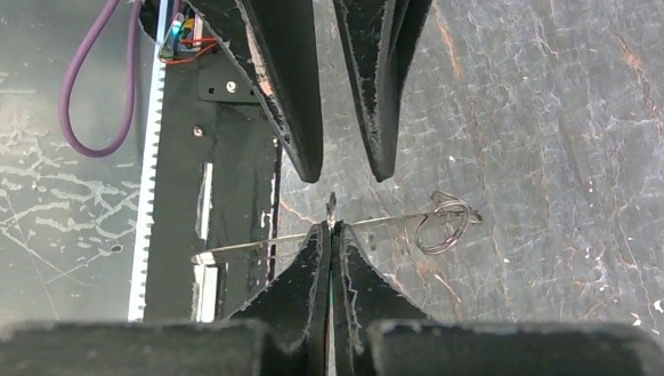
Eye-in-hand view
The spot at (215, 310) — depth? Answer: approx. 0.454m
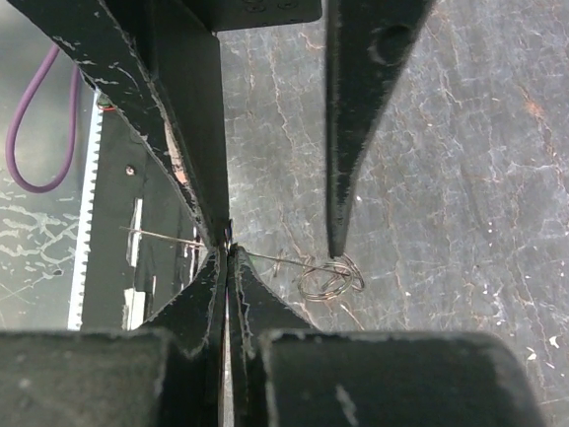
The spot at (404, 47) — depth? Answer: approx. 0.086m
